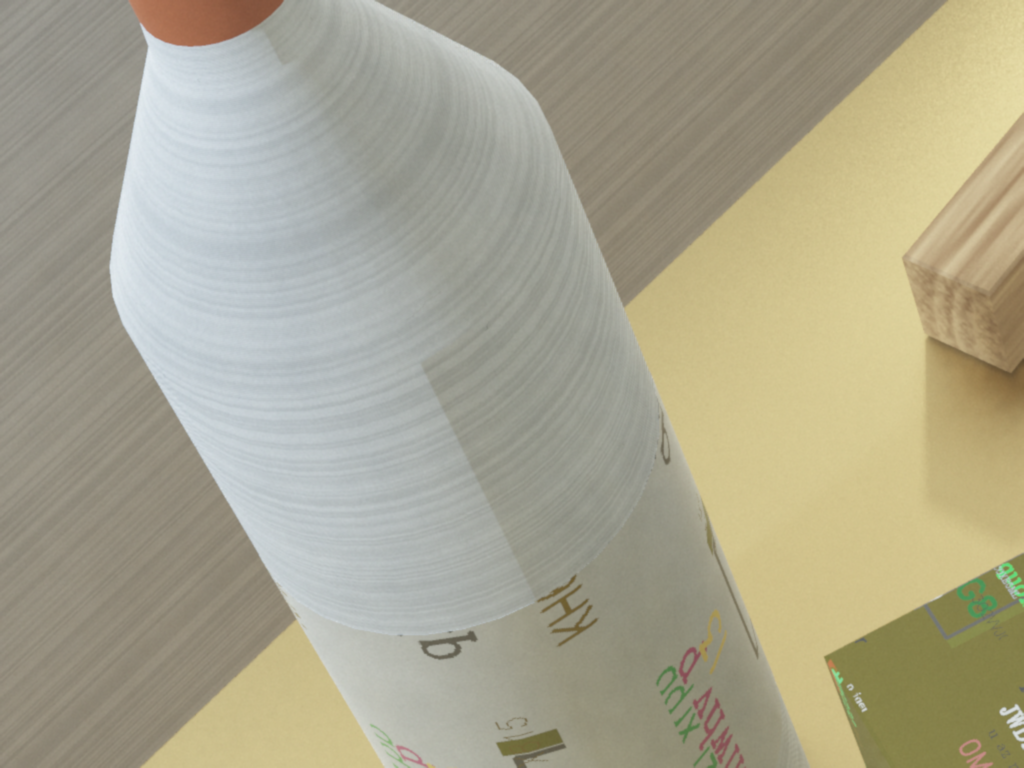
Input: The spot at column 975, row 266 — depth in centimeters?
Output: 84.1
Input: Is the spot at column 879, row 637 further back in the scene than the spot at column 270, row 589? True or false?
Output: False
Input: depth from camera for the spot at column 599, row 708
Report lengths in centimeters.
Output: 69.5
